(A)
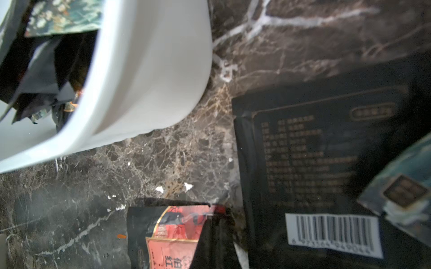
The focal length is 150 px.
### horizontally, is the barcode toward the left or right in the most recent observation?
right

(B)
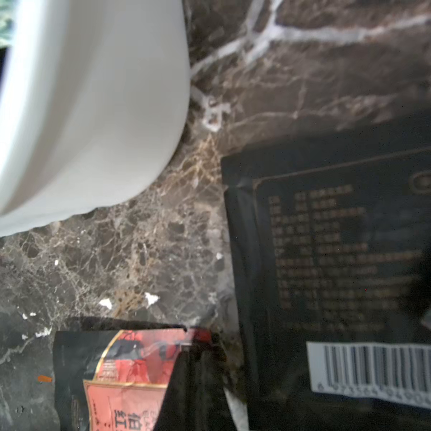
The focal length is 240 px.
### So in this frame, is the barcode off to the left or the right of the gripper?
right

